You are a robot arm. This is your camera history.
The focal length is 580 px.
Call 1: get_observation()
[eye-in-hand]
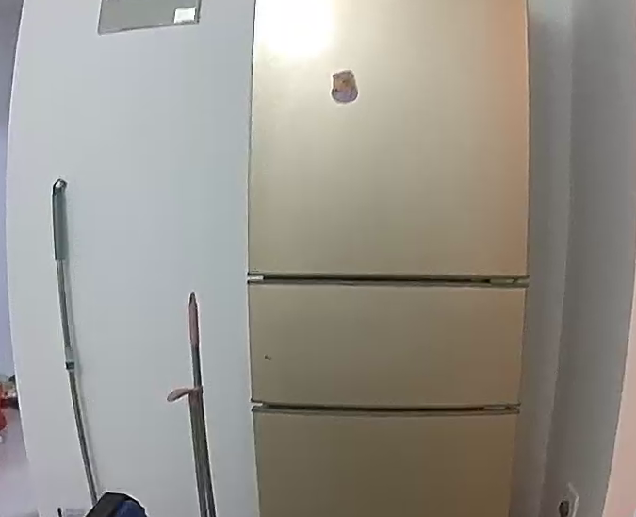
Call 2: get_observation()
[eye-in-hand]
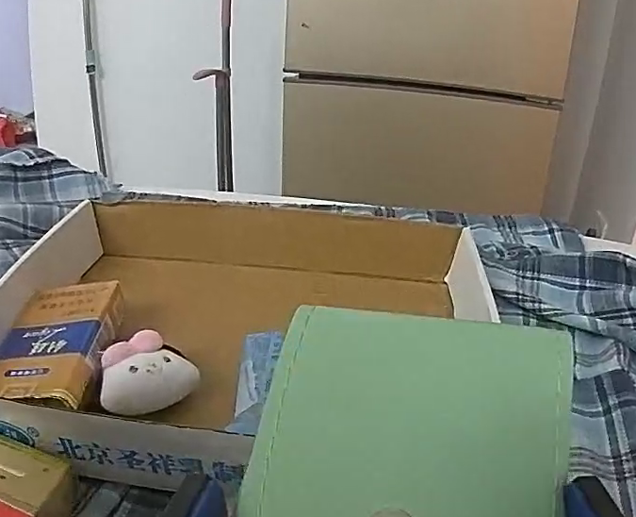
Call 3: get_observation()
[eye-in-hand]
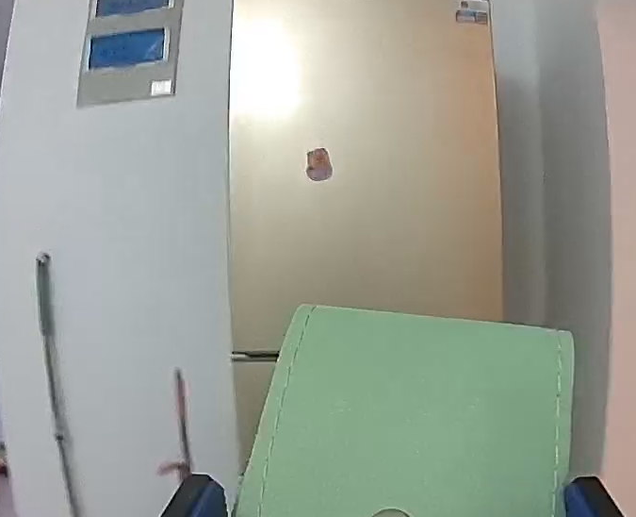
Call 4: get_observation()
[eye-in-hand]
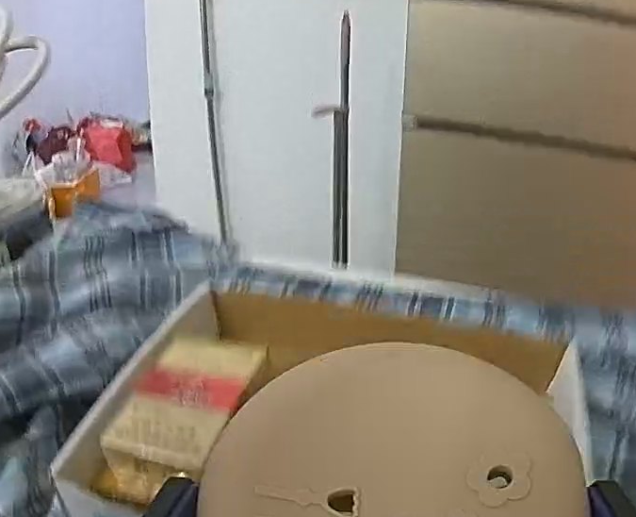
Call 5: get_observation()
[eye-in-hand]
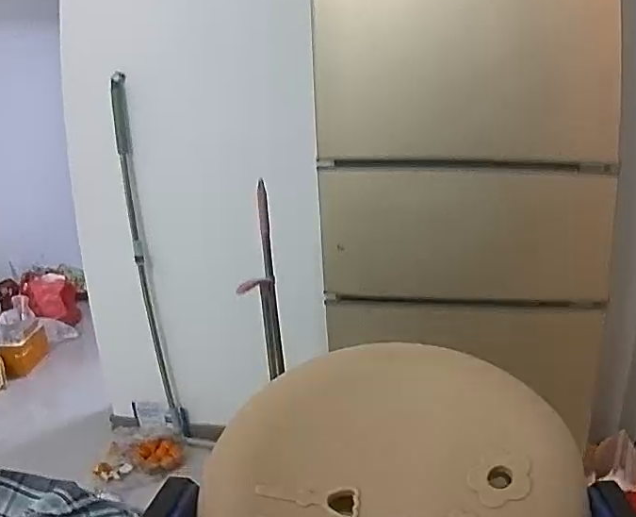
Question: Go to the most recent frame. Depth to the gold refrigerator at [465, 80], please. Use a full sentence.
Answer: From where the picture was taken, the gold refrigerator at [465, 80] is about 0.90 m away.

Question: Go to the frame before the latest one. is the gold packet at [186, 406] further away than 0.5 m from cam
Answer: No

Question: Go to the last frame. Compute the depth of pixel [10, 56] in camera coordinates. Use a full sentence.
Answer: Pixel [10, 56] has a depth from the camera of 2.84 m.

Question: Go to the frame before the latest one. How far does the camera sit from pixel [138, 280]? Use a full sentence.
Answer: The image puts pixel [138, 280] at a depth of 0.44 m.

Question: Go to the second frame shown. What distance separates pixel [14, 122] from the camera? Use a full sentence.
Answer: Relative to the camera, pixel [14, 122] sits at a depth of 2.87 m.

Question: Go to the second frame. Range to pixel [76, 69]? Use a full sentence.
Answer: The distance from the camera to pixel [76, 69] is 1.61 m.

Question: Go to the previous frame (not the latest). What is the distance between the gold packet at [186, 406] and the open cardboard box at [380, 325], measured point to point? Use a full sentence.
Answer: The distance from the gold packet at [186, 406] to the open cardboard box at [380, 325] is 0.14 m.

